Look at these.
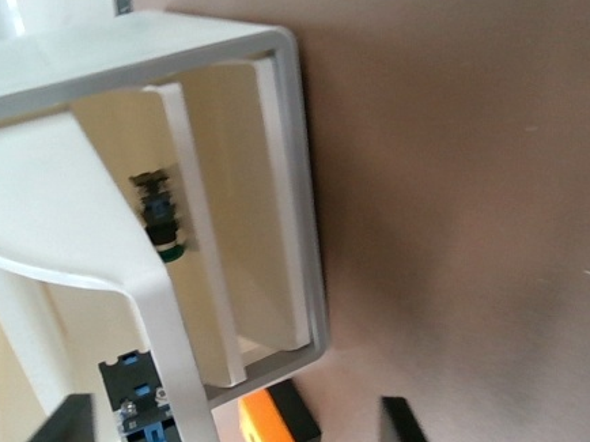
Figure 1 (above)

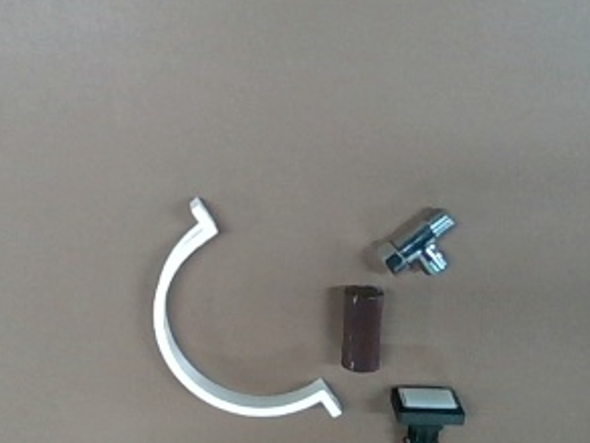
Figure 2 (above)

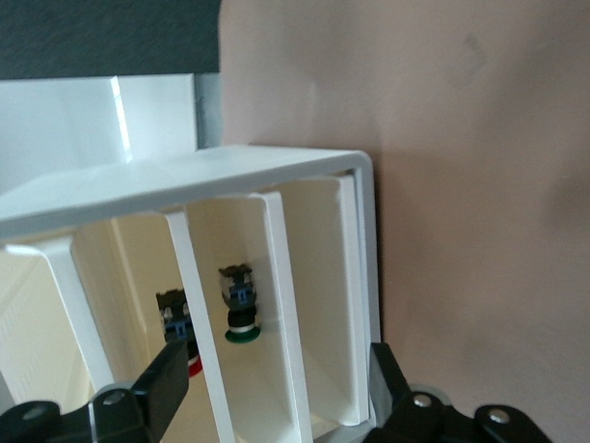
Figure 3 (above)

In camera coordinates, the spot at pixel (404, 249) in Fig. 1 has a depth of 31.6 cm.
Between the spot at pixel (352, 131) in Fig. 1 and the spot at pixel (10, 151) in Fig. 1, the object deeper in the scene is the spot at pixel (352, 131) in Fig. 1.
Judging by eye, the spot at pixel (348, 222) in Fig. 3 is 31.6 cm from the camera.
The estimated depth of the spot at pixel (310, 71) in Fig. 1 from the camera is 35.4 cm.
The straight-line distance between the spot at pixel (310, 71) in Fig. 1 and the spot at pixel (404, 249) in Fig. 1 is 13.4 cm.
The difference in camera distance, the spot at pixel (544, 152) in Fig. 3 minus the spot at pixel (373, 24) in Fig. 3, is -9.6 cm.
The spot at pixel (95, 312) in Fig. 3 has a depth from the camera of 24.9 cm.
